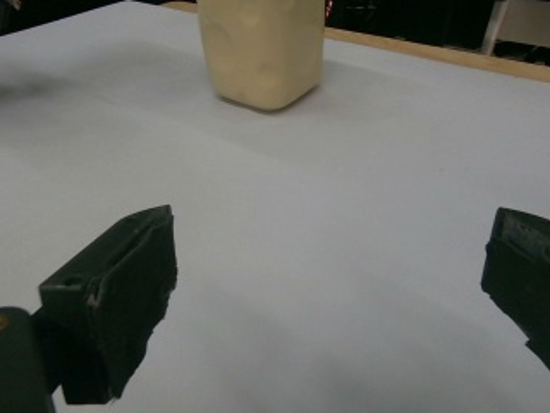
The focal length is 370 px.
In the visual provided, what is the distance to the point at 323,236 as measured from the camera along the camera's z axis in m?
0.209

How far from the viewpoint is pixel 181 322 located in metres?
0.175

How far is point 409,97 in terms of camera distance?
1.060 feet

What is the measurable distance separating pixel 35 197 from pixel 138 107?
0.410 ft

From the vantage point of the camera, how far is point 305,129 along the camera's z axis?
293 mm

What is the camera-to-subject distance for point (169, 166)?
10.58 inches

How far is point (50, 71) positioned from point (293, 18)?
0.968 ft

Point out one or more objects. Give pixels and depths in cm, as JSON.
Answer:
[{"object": "bench", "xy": [341, 197], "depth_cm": 23.2}, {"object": "cream cup", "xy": [262, 52], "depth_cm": 27.5}]

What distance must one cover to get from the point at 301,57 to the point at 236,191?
130mm

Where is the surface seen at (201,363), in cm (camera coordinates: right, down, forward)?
(-3.1, 6.7, 16.0)

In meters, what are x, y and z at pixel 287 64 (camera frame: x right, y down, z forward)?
(0.010, -0.110, 0.288)

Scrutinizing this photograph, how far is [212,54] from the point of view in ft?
1.003

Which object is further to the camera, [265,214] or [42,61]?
[42,61]

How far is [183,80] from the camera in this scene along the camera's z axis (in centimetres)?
37.8

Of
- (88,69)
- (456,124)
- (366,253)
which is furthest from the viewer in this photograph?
(88,69)

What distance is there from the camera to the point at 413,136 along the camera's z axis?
27.7cm

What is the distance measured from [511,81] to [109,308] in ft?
1.287

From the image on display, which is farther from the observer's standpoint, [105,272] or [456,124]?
[456,124]
